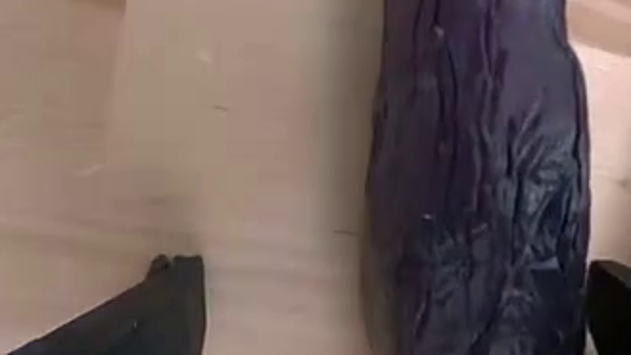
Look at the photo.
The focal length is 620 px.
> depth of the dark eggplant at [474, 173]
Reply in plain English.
Maybe 0.086m.
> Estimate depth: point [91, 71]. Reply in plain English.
Looks like 0.095m.
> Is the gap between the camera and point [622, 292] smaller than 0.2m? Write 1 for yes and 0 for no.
1
